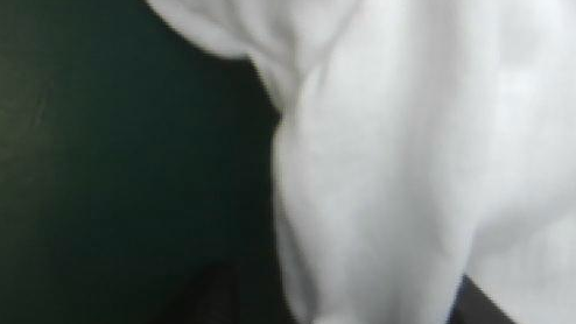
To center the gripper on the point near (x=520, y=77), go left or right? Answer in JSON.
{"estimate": "right"}
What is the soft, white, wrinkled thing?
It is a piece of white cloth, though I can't tell whether it is a garment or something else.
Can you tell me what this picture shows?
It is a blurry close-up of rumpled white fabric against a dark green surface, with dark shapes at the bottom edge that are probably the gripper's fingers.
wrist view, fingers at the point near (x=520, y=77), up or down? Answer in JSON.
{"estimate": "up"}
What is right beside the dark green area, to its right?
folded white fabric
